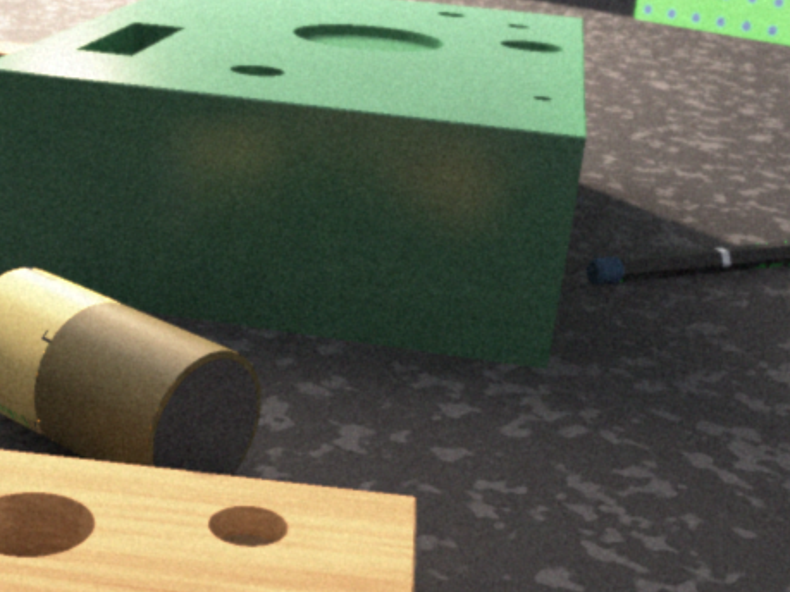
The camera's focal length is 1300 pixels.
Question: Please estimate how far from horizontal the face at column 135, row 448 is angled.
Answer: about 89 degrees

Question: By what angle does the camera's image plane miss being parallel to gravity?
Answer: about 20 degrees

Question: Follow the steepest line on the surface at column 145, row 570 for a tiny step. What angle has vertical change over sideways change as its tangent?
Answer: about 0 degrees

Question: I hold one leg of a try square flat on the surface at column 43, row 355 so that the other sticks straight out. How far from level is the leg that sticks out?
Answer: about 32 degrees

